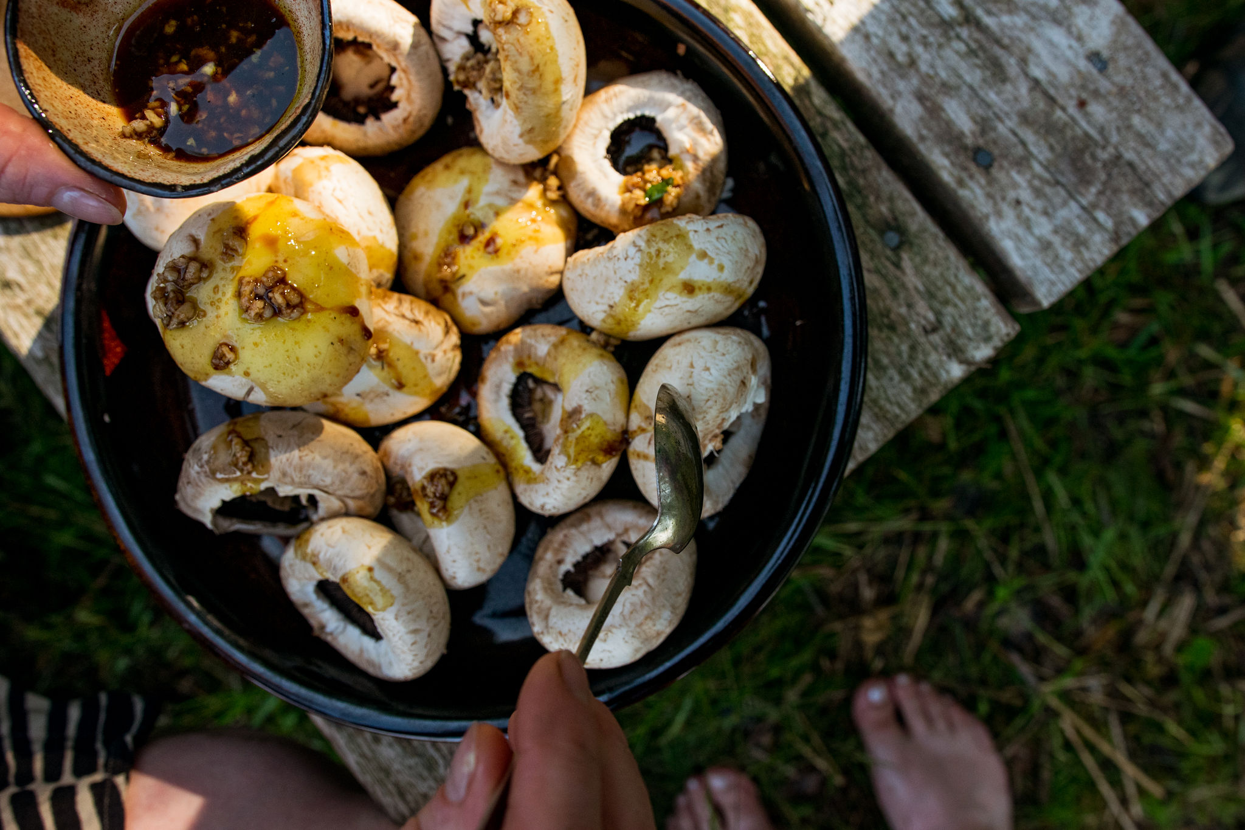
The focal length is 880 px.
> What distance separates the white button mushroom at (263, 300) from the camera? I need it in centimetres. Leave out the unit.
25.4
> How far does the metal spoon at (670, 500) lie from the point of view of this shot? I need it in centimetres. Leave out the unit.
26.1
> Report the depth value at the surface at (194, 151). I need it in centimetres. Leave out the unit.
25.8
> Would the surface at (245, 370) be farther from the viewpoint than the surface at (1004, 171)? Answer yes or no.
no
> How much distance lies between the white button mushroom at (263, 300) and the metal spoon at (670, 500), point to point? I need it in centimetres. Leave out the unit.
13.2
> Given 78 cm, is the surface at (1023, 216) nearer the camera than that? Answer yes or no.
yes
> Could you work out the distance between the surface at (245, 370) and the surface at (1023, 216)? I need it in centimetres. Leave out the unit.
27.9
